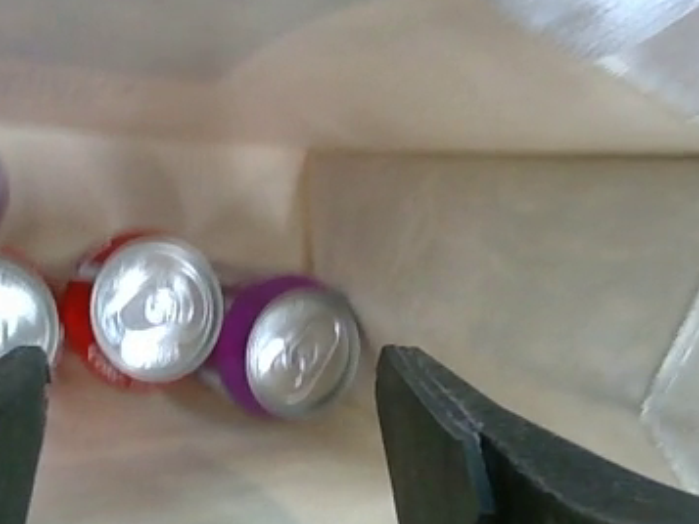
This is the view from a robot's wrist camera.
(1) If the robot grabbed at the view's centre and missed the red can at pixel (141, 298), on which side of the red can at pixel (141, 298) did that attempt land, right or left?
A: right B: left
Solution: A
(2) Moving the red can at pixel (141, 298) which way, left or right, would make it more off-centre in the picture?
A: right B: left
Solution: B
